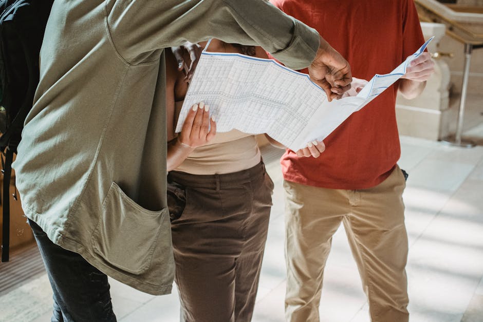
Input: Figure out whether the jacket hem at 93,259 or the beige tank top at 221,152 is nearer the camera.
Output: the jacket hem
Input: what depth is the sleeve cuff at 299,47 at
Output: approximately 2.3 metres
